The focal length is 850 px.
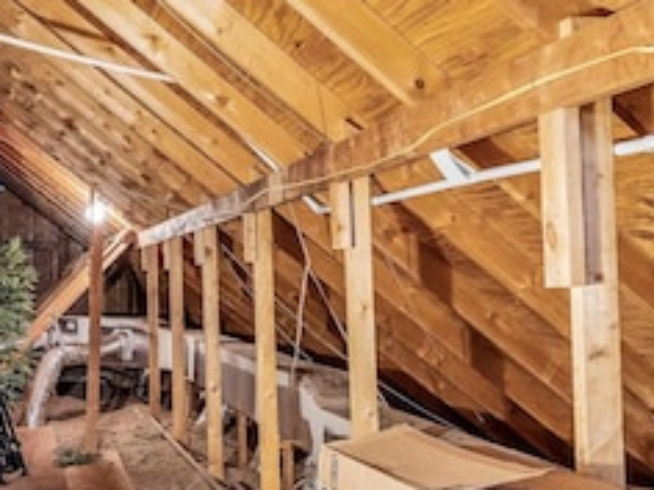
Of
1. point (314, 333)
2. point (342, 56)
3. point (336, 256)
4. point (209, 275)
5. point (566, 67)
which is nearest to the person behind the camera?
point (566, 67)

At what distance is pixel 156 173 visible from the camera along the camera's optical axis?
4.96 m

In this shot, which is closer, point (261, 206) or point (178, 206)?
point (261, 206)

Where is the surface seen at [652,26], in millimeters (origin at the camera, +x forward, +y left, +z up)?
(1371, -497, 333)

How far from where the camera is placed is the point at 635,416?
3.23 m

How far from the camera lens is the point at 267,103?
293 cm

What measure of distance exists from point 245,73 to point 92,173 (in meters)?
3.91

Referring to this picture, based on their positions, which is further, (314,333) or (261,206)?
(314,333)

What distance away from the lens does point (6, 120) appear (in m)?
6.92

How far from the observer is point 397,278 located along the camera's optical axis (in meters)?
3.44

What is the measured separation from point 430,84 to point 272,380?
1879mm

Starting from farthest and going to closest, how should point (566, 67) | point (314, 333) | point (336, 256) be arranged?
point (314, 333) > point (336, 256) > point (566, 67)

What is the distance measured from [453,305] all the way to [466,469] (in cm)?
172

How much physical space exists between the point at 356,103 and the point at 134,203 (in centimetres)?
424

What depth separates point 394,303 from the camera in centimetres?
362

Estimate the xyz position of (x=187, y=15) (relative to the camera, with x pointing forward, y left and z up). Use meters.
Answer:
(2.33, 0.39, 0.62)

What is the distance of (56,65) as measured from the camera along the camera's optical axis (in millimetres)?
4144

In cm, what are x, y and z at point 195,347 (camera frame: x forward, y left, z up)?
(718, 115, -89)

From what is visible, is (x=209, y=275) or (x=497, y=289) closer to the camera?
(x=497, y=289)

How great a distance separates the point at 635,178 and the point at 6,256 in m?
5.17

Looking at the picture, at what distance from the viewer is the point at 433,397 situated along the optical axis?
4982 millimetres

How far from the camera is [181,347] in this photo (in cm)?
579

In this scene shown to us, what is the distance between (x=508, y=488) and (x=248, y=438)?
4.94m
